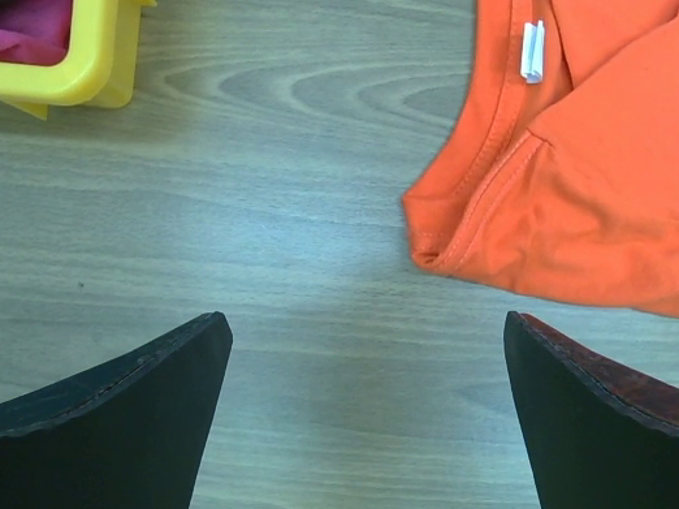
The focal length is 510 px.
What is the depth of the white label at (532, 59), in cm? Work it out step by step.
Real size: about 2.9 cm
Opposite edges: (532, 24), (532, 83)
Size in pixels = 83 - 24 = 59 px
Depth = focal length * real size / size in pixels = 510 * 2.9 / 59 = 25.1 cm
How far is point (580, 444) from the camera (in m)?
0.10
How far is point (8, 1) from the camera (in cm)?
22.1
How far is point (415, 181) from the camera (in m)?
0.26
